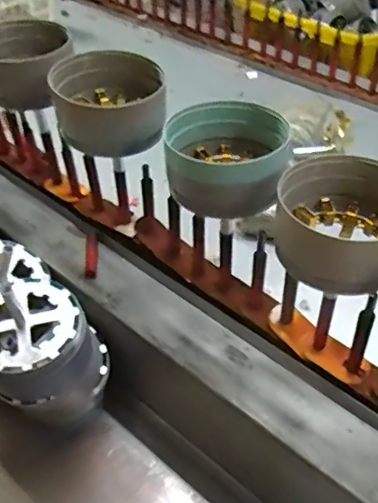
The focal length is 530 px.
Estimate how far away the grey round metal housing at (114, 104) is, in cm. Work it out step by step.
Endpoints: (52, 102), (166, 102)
Physical size ~ 14.3 cm
Size in pixels = 166 - 52 = 114 px
Distance from the camera = focal length * physical size / size in pixels = 530 * 14.3 / 114 = 66.5 cm
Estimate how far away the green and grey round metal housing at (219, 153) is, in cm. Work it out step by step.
Endpoints: (164, 159), (291, 159)
Physical size ~ 14.4 cm
Size in pixels = 291 - 164 = 127 px
Distance from the camera = focal length * physical size / size in pixels = 530 * 14.4 / 127 = 60.1 cm
